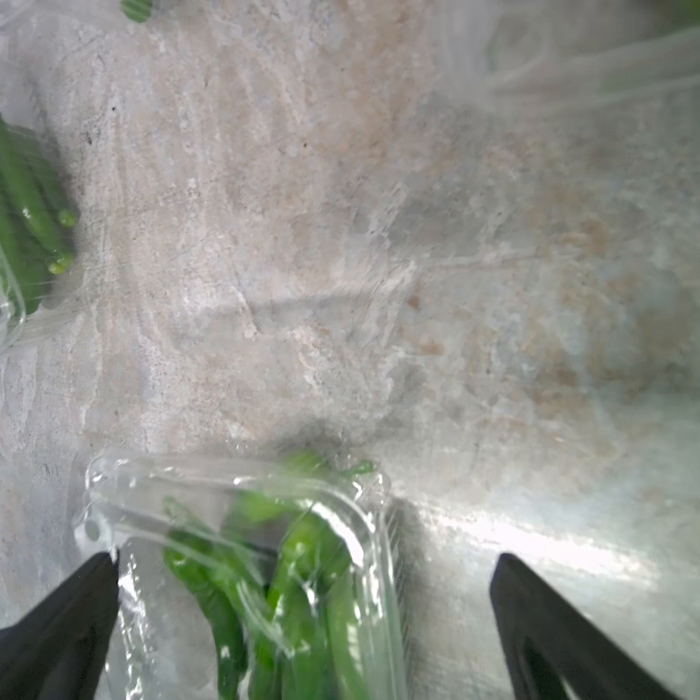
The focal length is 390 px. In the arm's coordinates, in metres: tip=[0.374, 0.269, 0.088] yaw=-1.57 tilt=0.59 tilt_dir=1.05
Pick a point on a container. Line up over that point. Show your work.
Container: at (532, 56)
Spot straight below the gripper: (412, 453)
Offset right in the image ≈ 0.031 m
Offset up in the image ≈ 0.128 m
Image right, in the arm's axes = (cos(yaw), sin(yaw)) = (cos(-1.57), sin(-1.57)) = (0.001, -1.000)
Image up, in the arm's axes = (-sin(yaw), cos(yaw)) = (1.000, 0.001)
Move = offset right × image right + offset up × image up = 0.031 × (0.001, -1.000) + 0.128 × (1.000, 0.001) = (0.128, -0.031) m
Target = tip + move = (0.374, 0.269) + (0.128, -0.031) = (0.502, 0.238) m
Length of the move = √(0.128² + (-0.031)²) = 0.132 m
Already lined up (within 0.02 m)? 0.132 ≥ 0.02, so no
